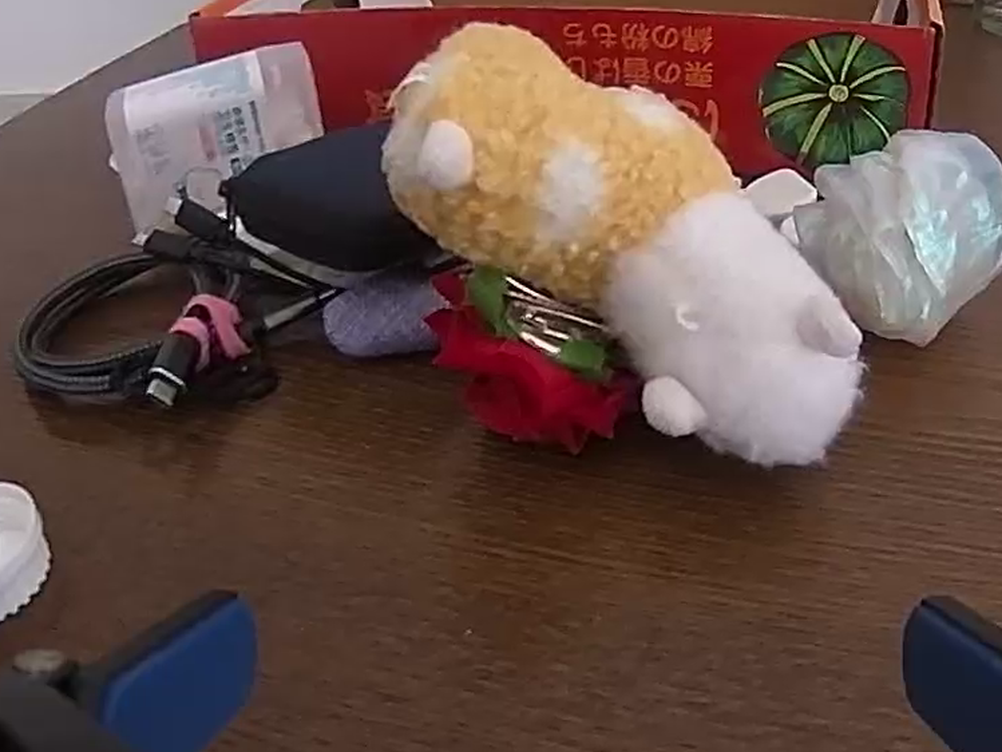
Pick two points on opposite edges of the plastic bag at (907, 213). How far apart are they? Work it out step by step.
Real size: about 5.4 cm
Edge pixels: (861, 155), (972, 297)
Size in pixels = sqrt((972 - 861)^2 + (297 - 155)^2) = 180 px
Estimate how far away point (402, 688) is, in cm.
20.5
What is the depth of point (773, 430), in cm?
22.7
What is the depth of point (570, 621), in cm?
22.0
